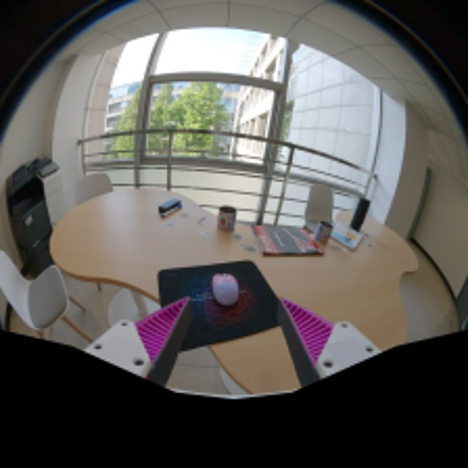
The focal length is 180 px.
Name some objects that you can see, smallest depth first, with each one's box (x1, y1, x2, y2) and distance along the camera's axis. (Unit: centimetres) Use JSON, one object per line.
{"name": "pink computer mouse", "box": [211, 274, 238, 305], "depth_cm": 42.1}
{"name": "black mouse pad", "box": [159, 261, 278, 351], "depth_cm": 42.5}
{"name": "mug", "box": [217, 205, 236, 232], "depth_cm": 70.7}
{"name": "red and black book", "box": [253, 226, 324, 255], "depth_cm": 72.6}
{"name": "mug", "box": [315, 221, 332, 244], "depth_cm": 74.3}
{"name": "black cylindrical bottle", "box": [351, 198, 370, 232], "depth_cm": 90.4}
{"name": "white chair", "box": [75, 173, 113, 205], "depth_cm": 109.6}
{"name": "white chair", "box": [109, 288, 161, 326], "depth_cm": 110.8}
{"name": "white chair", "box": [305, 184, 334, 232], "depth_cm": 167.7}

